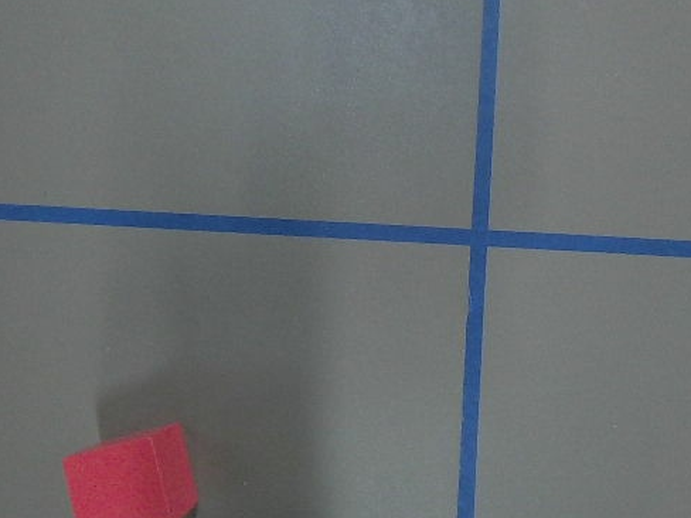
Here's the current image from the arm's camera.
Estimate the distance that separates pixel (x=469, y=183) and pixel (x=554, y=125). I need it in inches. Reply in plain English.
Going straight from pixel (x=469, y=183) to pixel (x=554, y=125) covers 2.5 inches.
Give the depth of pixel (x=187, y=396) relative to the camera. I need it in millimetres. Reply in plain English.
From the viewpoint of this photo, pixel (x=187, y=396) is 399 millimetres away.
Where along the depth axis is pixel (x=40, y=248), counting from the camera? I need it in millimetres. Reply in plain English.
The camera is separated from pixel (x=40, y=248) by 408 millimetres.
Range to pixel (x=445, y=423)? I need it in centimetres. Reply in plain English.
The distance between the lens and pixel (x=445, y=423) is 39.2 centimetres.
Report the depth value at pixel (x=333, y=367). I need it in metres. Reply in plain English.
Pixel (x=333, y=367) appears at a camera distance of 0.397 metres.
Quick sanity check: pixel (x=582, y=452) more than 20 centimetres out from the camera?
yes
